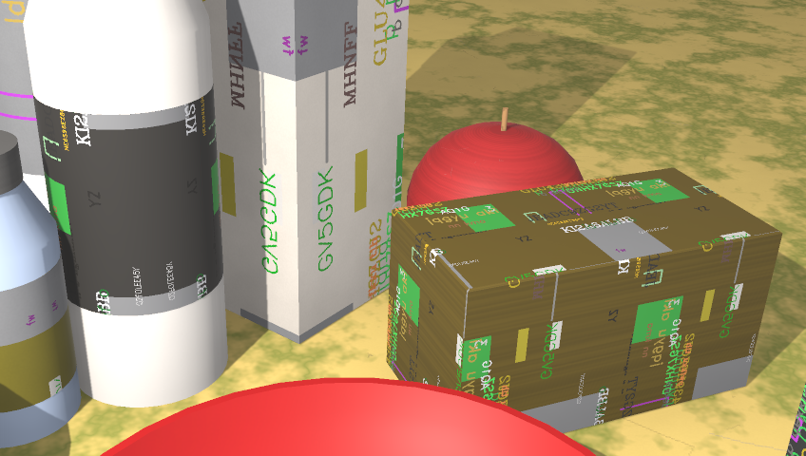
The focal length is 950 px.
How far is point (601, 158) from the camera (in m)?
0.593
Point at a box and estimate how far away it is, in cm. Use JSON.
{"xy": [580, 295], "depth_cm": 32.1}
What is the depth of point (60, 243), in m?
0.333
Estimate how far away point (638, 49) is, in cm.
82.1
